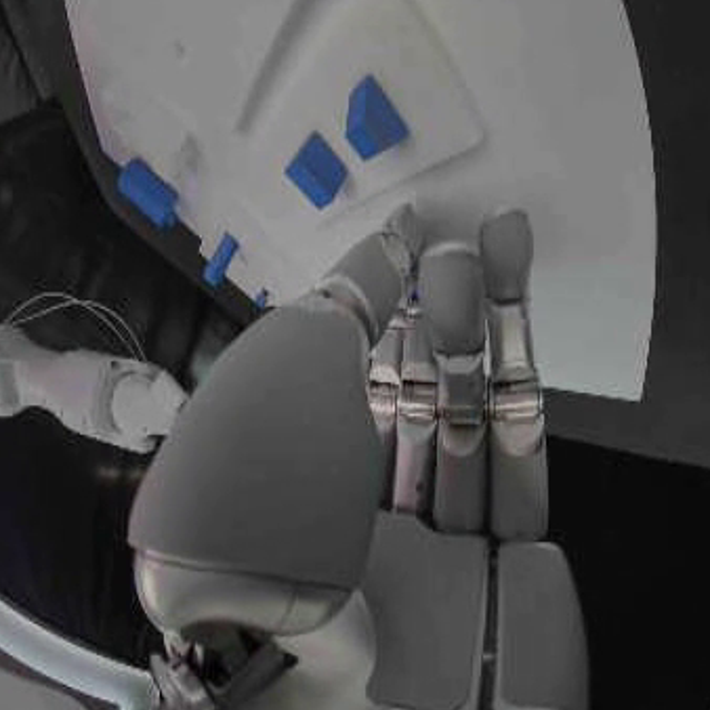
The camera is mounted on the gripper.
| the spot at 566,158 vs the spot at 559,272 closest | The spot at 566,158 |
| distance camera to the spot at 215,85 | 99 millimeters |
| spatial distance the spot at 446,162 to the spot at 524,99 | 37 millimeters |
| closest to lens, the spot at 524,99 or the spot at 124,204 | The spot at 524,99 |
